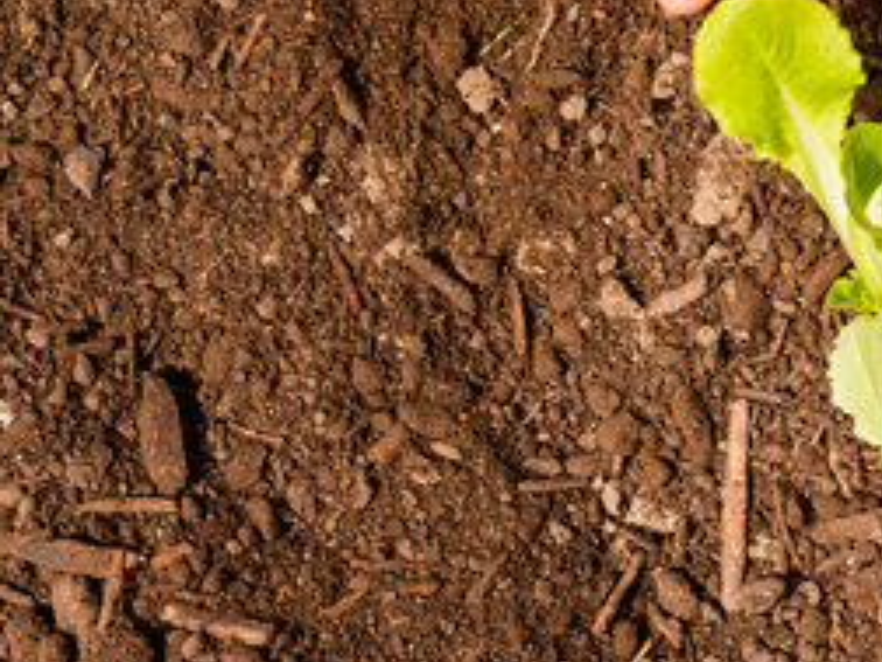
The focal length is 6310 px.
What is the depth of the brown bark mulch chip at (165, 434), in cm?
134.7
